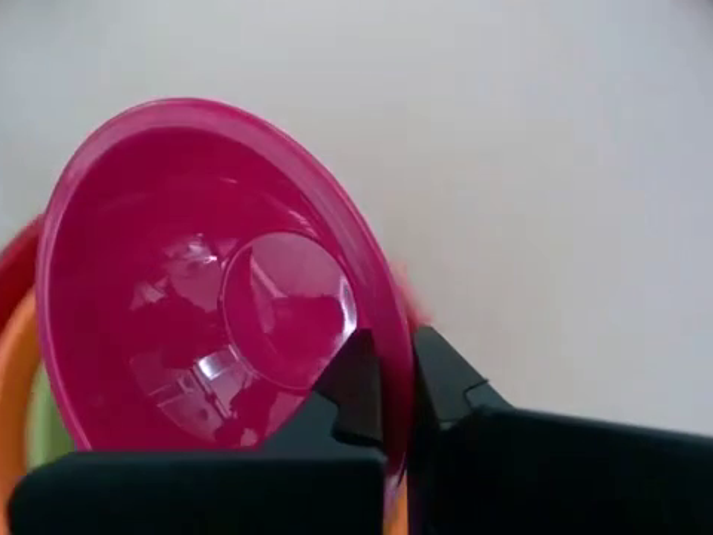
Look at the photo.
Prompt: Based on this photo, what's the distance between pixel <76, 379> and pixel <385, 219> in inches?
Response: approx 9.1 inches

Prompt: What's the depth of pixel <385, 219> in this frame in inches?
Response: I'd estimate 13.3 inches.

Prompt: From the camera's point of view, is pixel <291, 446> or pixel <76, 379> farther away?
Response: It's pixel <76, 379>.

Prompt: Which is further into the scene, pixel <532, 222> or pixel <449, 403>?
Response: Pixel <532, 222> is more distant.

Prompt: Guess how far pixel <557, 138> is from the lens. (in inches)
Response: Estimated at 13.3 inches.

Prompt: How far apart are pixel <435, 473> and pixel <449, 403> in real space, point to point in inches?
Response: I get 0.4 inches.

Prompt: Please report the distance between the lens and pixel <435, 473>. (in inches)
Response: 2.5 inches from the camera.

